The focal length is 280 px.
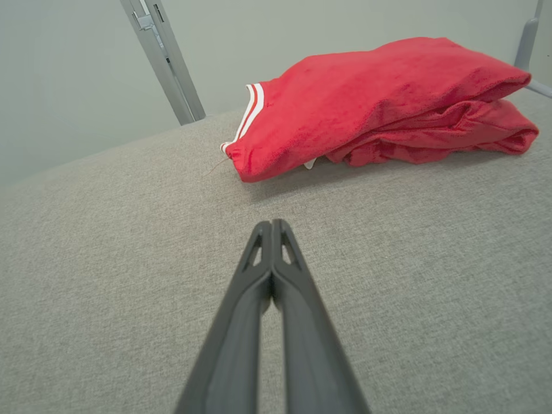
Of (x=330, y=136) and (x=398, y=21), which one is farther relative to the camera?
(x=398, y=21)

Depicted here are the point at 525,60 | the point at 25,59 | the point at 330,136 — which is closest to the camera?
the point at 330,136

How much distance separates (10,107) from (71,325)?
627 mm

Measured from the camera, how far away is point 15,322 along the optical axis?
193mm

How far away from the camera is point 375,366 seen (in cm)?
14.1

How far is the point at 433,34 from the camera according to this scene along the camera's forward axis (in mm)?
729

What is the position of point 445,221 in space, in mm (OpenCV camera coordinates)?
(112, 10, 191)

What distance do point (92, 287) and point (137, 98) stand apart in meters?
0.55

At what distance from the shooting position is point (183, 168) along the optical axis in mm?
297

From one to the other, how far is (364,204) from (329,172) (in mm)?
47

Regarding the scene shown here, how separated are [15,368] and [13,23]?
2.042 feet

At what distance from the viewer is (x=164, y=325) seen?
17.2cm

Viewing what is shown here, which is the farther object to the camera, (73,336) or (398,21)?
(398,21)

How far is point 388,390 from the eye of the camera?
0.13 m

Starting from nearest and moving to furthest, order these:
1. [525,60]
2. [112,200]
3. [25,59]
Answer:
[112,200], [25,59], [525,60]

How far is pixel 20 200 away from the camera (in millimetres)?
340

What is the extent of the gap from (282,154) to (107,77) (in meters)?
0.57

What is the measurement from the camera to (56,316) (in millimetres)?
190

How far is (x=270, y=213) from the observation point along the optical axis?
0.725 ft

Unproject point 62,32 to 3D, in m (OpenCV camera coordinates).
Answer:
(-0.408, -0.335, 0.501)

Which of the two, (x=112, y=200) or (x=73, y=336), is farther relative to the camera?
(x=112, y=200)

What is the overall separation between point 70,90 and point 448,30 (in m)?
0.93

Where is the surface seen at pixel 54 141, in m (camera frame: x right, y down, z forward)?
(-0.512, -0.152, 0.617)
